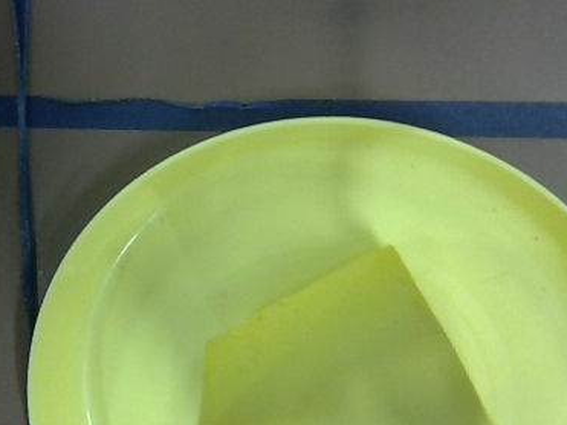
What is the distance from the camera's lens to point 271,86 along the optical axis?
212mm

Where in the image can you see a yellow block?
[350, 418]

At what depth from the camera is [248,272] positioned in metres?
0.219

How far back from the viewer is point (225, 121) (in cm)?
21.4

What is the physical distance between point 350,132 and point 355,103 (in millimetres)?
13

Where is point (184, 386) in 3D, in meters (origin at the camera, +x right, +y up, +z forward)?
(-0.033, -0.057, 0.229)

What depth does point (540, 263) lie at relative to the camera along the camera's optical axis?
0.686 feet

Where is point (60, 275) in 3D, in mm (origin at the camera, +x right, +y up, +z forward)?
(-69, -20, 214)

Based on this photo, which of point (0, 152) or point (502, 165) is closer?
point (502, 165)

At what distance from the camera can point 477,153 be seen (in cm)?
19.9

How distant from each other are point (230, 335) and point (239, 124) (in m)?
0.065

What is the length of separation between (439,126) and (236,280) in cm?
7.6

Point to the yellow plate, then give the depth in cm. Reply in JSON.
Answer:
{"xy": [121, 360], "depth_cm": 22.7}

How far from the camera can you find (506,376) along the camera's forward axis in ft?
0.714

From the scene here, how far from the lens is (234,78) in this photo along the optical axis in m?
0.212

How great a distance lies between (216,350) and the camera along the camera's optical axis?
0.218 m
